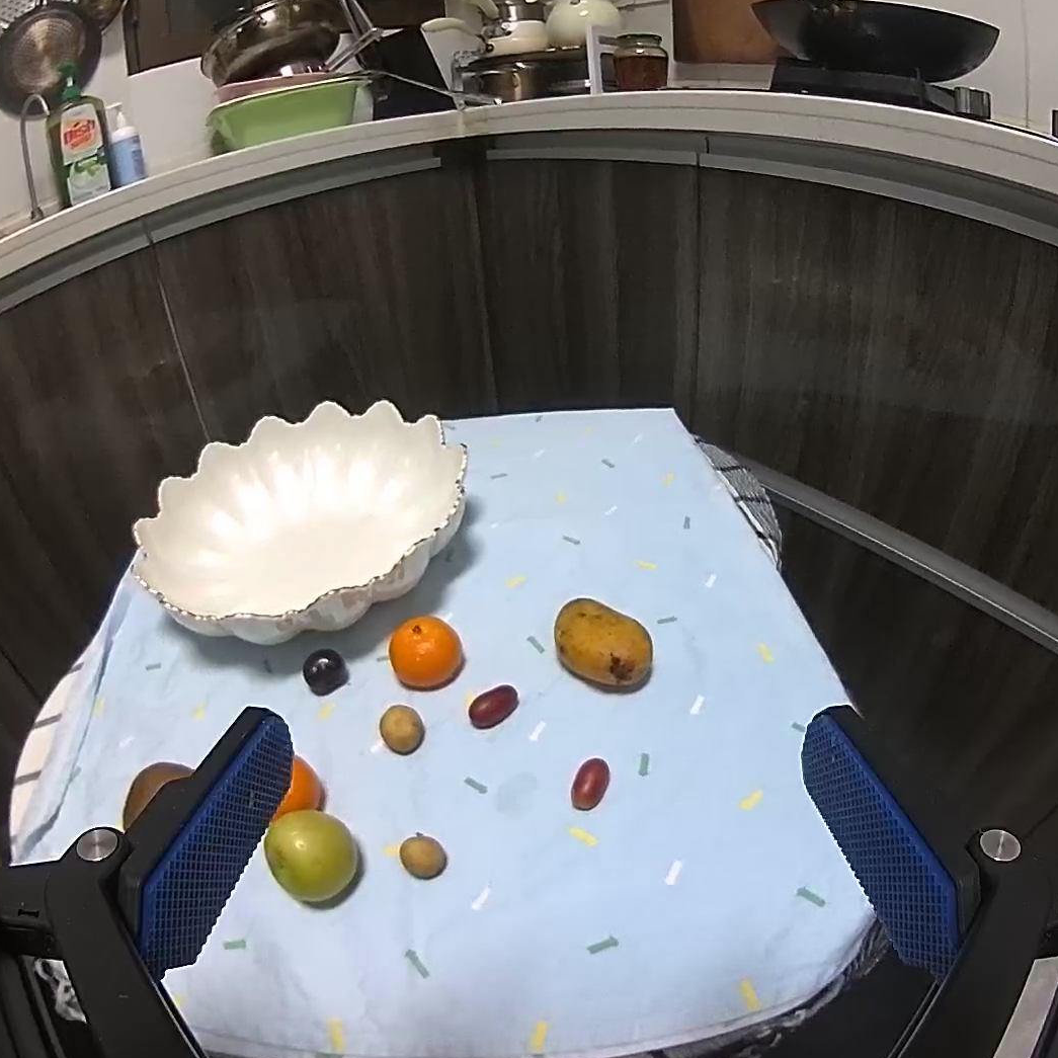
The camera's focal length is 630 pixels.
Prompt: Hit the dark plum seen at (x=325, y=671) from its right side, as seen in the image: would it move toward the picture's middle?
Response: No.

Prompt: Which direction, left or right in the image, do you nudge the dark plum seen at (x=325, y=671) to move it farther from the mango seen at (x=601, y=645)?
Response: Left.

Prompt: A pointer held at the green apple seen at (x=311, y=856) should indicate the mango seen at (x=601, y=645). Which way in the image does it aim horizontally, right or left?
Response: Right.

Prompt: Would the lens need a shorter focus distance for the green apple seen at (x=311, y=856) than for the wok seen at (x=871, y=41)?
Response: Yes.

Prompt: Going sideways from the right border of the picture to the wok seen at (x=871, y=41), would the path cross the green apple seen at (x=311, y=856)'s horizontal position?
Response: No.

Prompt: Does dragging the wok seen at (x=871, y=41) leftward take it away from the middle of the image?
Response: No.

